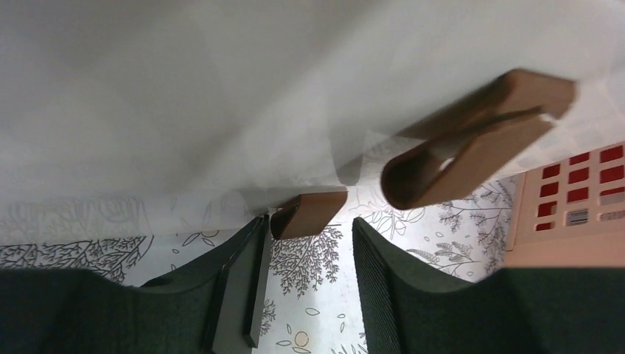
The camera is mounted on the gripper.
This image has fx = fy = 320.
estimated depth of the spot at [421, 105] = 0.058 m
farther from viewpoint the spot at [201, 264] vs the spot at [341, 289] = the spot at [341, 289]
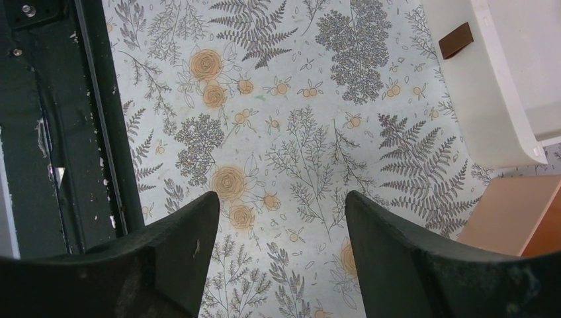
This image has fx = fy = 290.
estimated depth of the spot at [302, 148] = 0.332 m
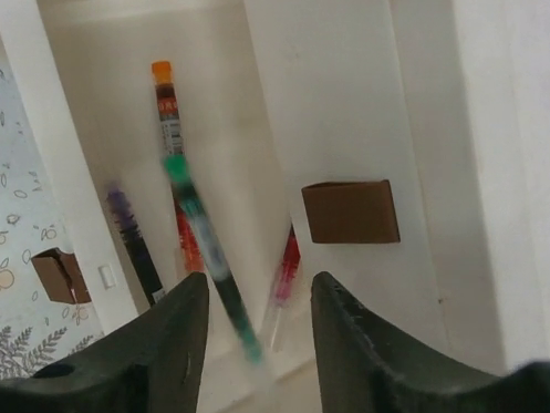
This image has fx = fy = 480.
estimated depth of the spot at [2, 72] = 0.281 m
